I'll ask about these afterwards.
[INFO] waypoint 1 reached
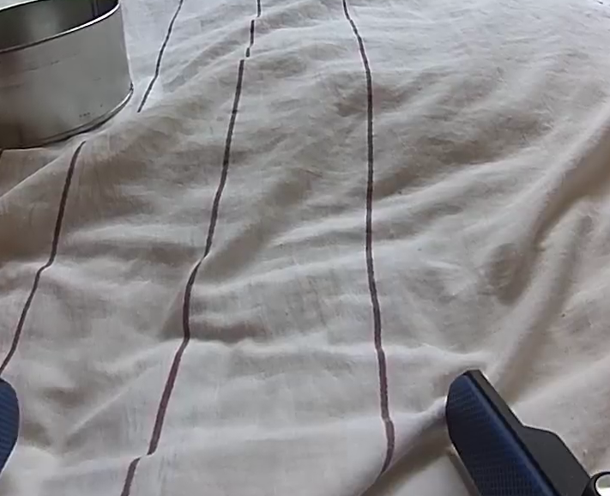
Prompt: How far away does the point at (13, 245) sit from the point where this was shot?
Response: 16.3 cm.

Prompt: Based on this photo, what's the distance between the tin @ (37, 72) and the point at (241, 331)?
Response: 14.6 cm.

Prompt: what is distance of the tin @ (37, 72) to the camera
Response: 19.6 cm.

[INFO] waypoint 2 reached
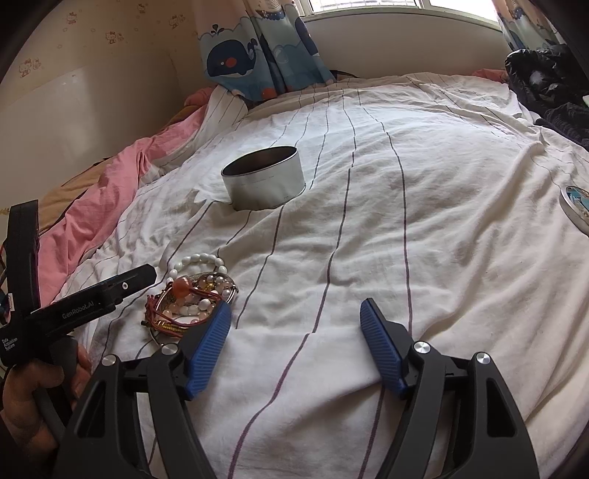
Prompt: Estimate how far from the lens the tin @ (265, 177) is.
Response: 23.1 cm.

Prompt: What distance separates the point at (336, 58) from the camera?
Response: 77.0 cm.

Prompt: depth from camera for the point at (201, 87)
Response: 96.1 cm.

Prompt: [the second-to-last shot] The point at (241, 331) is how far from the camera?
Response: 14.6 cm.

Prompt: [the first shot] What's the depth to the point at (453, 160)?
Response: 19.0 cm.

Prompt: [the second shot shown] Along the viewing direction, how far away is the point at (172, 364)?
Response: 6.5 cm.

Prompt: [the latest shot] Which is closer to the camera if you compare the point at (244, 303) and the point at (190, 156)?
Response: The point at (244, 303).

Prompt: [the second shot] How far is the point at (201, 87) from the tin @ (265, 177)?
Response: 120.9 cm.

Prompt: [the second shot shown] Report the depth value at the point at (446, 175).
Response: 17.6 cm.

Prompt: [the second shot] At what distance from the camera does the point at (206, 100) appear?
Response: 72.3 cm.

